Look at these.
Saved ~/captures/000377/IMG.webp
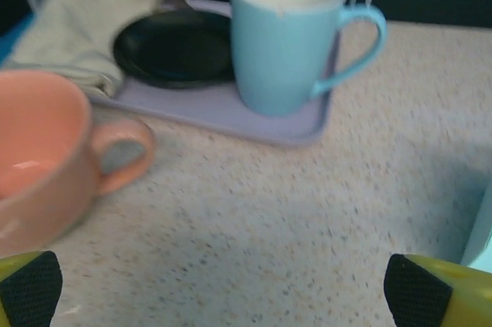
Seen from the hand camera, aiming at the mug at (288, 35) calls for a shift up.
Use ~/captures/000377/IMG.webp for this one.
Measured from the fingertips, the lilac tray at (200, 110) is 226mm away.
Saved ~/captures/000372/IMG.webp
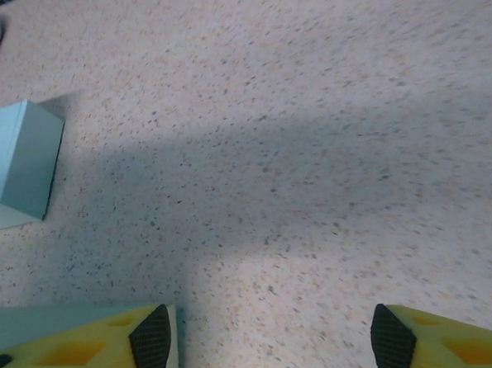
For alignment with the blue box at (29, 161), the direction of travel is left.
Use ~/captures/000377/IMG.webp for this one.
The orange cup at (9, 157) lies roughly 201mm from the fingertips.
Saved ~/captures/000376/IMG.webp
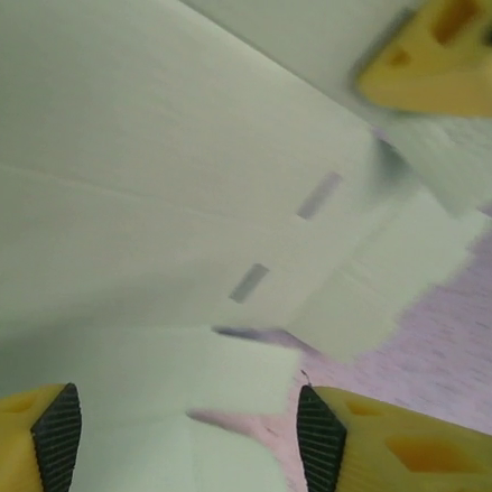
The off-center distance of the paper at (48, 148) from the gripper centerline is 32mm to the left.
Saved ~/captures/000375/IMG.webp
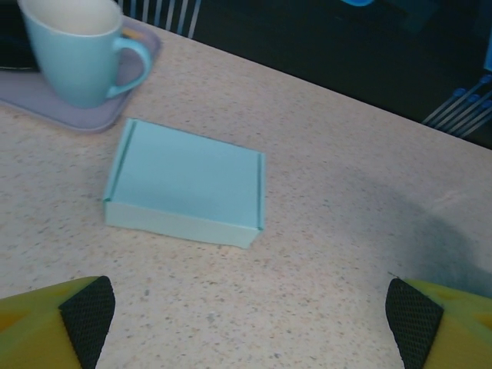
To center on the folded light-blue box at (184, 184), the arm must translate left.
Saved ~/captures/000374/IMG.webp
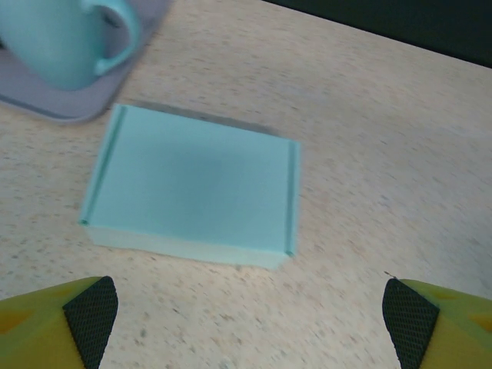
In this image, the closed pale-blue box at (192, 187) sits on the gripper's left.
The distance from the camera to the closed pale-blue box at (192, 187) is 224mm.
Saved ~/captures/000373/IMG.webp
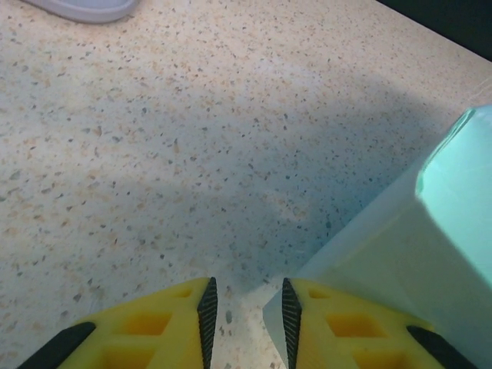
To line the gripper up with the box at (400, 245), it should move 33mm to the right and 31mm up.
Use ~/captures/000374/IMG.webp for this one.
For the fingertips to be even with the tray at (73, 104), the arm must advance 204mm.
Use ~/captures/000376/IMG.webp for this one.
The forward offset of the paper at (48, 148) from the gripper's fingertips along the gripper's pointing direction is 29mm.
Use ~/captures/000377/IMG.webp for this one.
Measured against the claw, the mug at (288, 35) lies right.
